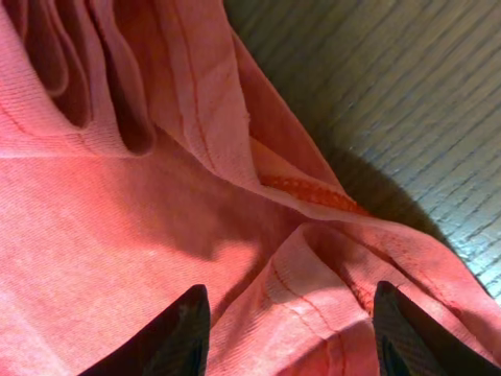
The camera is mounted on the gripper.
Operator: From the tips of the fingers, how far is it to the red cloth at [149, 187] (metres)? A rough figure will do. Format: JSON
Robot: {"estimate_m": 0.06}
